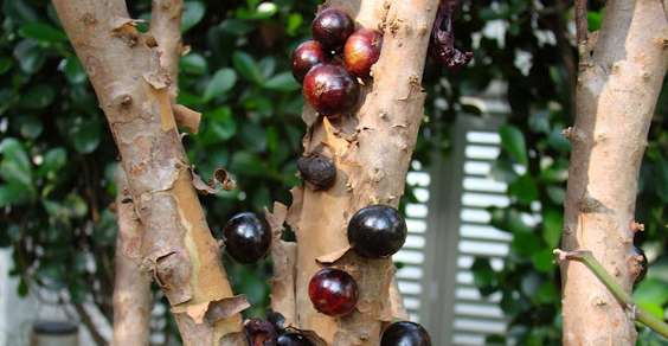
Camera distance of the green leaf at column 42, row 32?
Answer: Approximately 98.1 cm.
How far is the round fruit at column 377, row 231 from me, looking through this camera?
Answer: Approximately 54.5 cm.
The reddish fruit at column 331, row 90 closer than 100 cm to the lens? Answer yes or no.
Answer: Yes.
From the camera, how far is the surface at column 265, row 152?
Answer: Approximately 107.0 cm.
